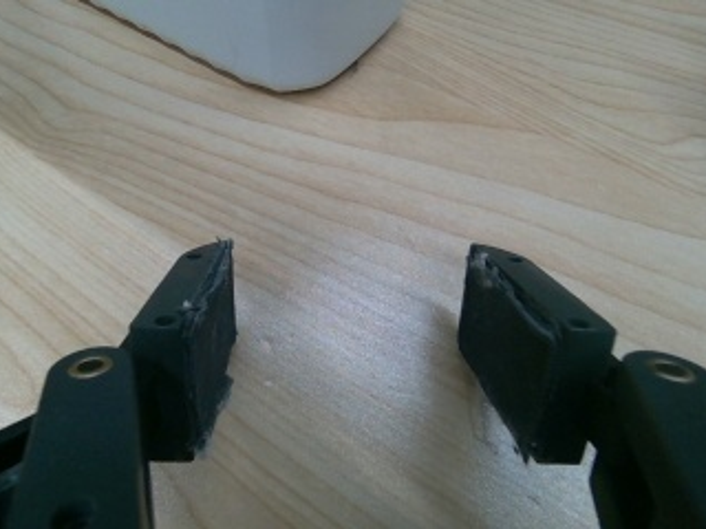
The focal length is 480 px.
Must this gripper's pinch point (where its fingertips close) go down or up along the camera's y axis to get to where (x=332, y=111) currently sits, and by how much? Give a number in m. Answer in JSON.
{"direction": "up", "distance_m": 0.052}

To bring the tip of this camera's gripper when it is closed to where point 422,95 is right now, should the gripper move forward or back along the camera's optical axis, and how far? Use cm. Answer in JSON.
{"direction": "forward", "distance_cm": 3.7}

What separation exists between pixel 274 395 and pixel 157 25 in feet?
0.40

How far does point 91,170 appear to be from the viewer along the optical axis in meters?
0.12

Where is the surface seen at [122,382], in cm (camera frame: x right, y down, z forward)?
(-2.9, 1.5, 5.9)

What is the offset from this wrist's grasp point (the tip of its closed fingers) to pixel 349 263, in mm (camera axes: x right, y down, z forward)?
(0, -7, 5)

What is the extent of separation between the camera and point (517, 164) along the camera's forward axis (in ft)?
0.45

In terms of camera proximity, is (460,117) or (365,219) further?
(460,117)

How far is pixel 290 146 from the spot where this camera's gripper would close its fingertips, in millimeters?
49

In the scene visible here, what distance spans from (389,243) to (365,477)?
0.06 meters

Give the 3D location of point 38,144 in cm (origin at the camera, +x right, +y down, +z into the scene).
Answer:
(-8.9, -3.4, 12.8)

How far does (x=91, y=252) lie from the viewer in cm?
11.3

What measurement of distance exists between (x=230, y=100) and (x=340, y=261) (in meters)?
0.07

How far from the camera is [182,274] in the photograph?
7.9 centimetres

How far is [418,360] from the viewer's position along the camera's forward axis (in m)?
0.11

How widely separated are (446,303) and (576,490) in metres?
0.04

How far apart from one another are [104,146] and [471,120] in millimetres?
107

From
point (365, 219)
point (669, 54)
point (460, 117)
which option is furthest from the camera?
point (669, 54)

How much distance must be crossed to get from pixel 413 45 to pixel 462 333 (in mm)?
103

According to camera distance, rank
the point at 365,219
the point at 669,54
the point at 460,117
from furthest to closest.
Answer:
the point at 669,54 > the point at 460,117 > the point at 365,219

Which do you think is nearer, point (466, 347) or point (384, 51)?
point (466, 347)

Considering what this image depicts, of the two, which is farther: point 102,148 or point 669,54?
point 669,54

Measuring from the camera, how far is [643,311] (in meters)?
0.12

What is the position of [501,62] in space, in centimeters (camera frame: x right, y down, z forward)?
(4.8, -6.6, 16.0)

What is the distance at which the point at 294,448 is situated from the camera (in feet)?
0.31

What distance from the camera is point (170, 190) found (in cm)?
12.4

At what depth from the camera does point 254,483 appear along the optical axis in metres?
0.09
